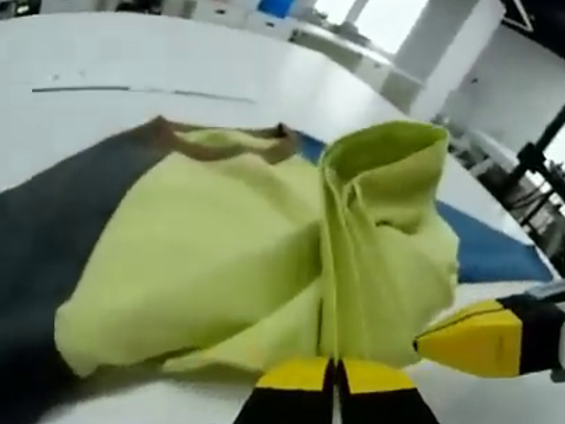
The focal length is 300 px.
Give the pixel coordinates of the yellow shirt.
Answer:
[225, 261]

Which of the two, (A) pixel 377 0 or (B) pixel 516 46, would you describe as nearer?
(B) pixel 516 46

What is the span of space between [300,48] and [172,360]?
99.6cm

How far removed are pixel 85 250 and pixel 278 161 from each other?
0.172 meters

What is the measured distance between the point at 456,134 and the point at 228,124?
3.198m

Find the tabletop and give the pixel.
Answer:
[2, 87]

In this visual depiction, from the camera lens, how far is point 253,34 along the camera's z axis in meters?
0.797

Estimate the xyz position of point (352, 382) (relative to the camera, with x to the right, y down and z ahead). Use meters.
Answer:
(0.021, 0.056, 0.084)

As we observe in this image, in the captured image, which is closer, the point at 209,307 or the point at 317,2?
the point at 209,307

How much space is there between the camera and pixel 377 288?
0.410ft

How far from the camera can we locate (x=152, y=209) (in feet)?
0.540

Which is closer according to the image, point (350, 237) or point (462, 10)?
point (350, 237)

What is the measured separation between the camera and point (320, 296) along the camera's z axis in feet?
0.419

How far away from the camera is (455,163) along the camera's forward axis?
0.539 meters

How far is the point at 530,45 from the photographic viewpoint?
280.4 cm

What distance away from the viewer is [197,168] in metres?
0.208

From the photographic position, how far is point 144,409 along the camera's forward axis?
0.087 meters

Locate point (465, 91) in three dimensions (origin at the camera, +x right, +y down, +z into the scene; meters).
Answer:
(2.820, -2.025, 3.805)

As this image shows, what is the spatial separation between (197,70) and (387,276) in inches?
15.14
